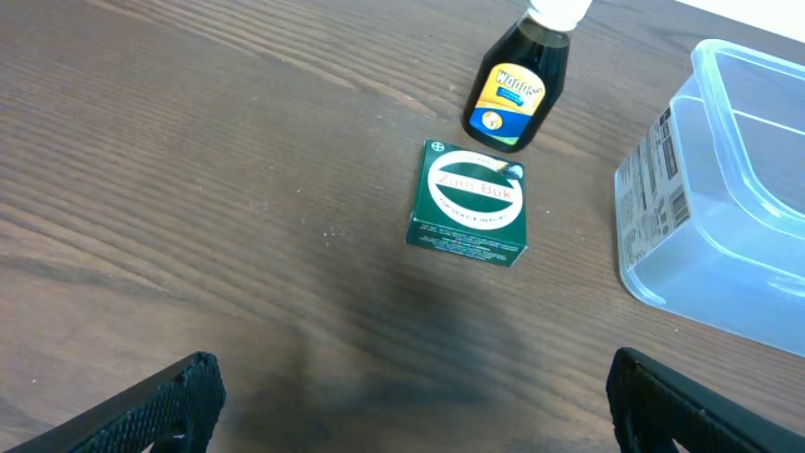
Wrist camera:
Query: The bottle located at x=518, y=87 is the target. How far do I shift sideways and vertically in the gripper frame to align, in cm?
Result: 7.0 centimeters to the right, then 3.9 centimeters up
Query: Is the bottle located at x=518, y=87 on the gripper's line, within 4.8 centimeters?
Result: no
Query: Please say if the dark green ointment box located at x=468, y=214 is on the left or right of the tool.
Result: right
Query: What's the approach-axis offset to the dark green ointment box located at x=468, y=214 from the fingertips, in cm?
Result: 13.3 centimeters
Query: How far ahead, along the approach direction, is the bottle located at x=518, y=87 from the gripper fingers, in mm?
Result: 192 millimeters
